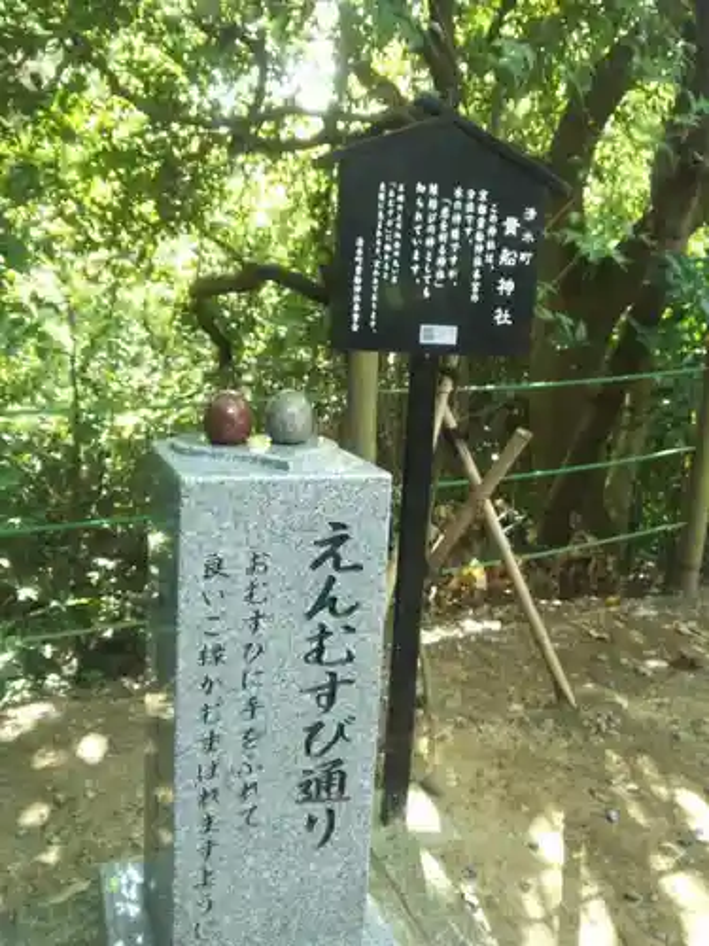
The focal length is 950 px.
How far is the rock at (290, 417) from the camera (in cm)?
210.0
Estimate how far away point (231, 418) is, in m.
2.072
